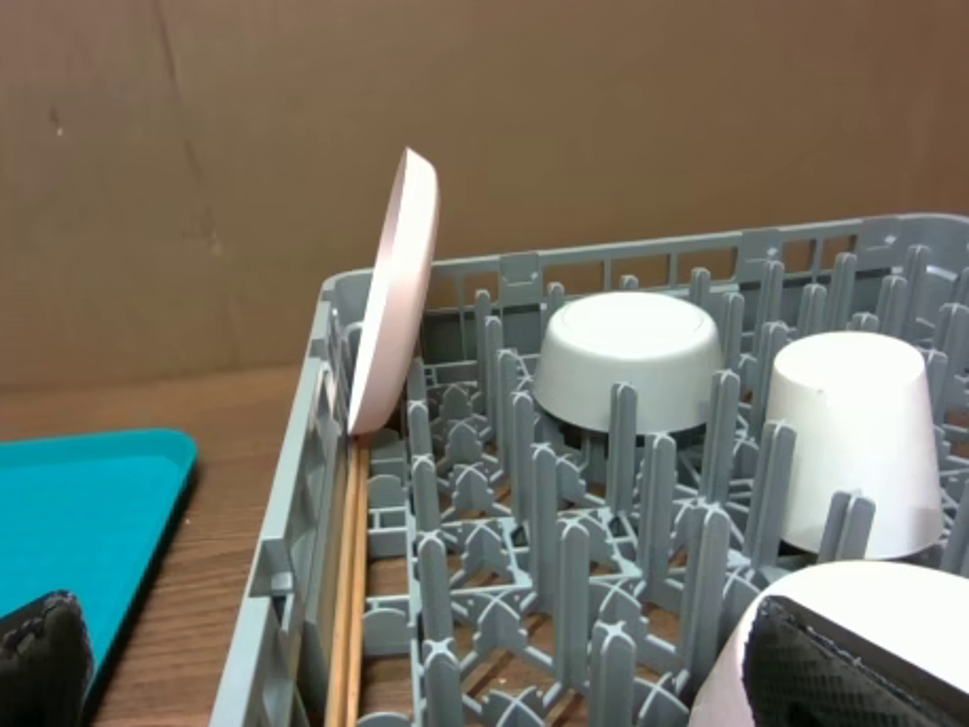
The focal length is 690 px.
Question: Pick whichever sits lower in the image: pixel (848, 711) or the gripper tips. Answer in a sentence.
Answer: Pixel (848, 711) is lower in the image.

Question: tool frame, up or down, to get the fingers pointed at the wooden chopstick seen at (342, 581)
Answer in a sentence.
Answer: In the end effector's frame, the vertical direction toward the wooden chopstick seen at (342, 581) is down.

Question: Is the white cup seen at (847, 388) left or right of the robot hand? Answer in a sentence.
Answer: In the photo, the white cup seen at (847, 388) is found to the right of the gripper.

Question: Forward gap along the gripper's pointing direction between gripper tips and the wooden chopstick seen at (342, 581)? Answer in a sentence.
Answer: Measured along the approach axis, the fingertips are short of the wooden chopstick seen at (342, 581) by 17.9 cm.

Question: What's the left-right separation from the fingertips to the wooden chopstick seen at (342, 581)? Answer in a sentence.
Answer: The sideways correction needed to align the end effector with the wooden chopstick seen at (342, 581) is 3.4 cm left.

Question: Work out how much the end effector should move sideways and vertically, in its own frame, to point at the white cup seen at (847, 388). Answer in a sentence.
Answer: The alignment correction needed for the white cup seen at (847, 388) in the gripper's frame is 17.7 cm right and 4.9 cm down.

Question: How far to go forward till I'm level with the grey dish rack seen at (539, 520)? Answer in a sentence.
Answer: Along the gripper's pointing direction, the grey dish rack seen at (539, 520) lies ahead of the fingertips by 18.8 cm.

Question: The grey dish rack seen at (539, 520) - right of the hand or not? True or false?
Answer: true

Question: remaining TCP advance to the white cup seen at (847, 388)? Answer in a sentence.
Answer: The forward offset of the white cup seen at (847, 388) from the gripper's fingertips along the tool axis is 18.3 cm.

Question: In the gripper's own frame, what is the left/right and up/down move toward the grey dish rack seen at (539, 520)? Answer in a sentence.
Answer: The alignment correction needed for the grey dish rack seen at (539, 520) in the gripper frame is 5.6 cm right and 11.9 cm down.

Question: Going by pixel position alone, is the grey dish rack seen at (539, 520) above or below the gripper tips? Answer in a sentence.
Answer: In the picture, the grey dish rack seen at (539, 520) is above the gripper tips.

